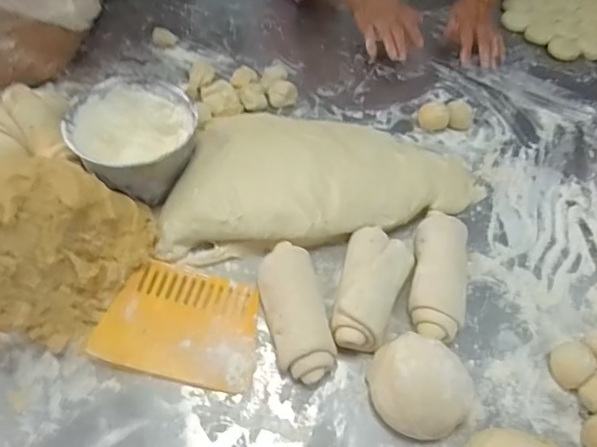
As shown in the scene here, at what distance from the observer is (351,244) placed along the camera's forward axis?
57.3 centimetres

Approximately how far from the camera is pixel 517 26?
3.046 feet

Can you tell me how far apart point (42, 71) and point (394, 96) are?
548 millimetres

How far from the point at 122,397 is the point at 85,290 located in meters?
0.119

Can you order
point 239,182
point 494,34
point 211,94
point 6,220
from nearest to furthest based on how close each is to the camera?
point 6,220
point 239,182
point 211,94
point 494,34

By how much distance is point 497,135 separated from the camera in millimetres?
741

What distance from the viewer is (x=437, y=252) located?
1.813ft

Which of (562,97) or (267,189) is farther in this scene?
(562,97)

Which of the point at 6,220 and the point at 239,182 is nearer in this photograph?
the point at 6,220

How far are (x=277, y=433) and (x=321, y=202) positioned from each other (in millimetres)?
257

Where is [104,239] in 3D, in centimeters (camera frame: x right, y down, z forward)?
(-21.3, 1.7, 51.9)

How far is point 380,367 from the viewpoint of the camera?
0.486 meters

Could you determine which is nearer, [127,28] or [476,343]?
[476,343]

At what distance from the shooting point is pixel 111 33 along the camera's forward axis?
0.842 metres

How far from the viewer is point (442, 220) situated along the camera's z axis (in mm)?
589

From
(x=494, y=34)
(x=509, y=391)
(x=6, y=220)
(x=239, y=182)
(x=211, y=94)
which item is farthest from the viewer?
(x=494, y=34)

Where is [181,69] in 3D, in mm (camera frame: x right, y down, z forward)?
(-197, -259, 796)

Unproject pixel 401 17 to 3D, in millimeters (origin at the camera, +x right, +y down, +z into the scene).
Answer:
(176, -351, 807)

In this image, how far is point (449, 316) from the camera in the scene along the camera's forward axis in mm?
518

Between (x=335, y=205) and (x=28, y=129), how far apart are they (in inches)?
15.84

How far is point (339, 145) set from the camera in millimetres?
627

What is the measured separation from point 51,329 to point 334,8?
2.607 feet

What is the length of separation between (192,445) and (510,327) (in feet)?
1.216
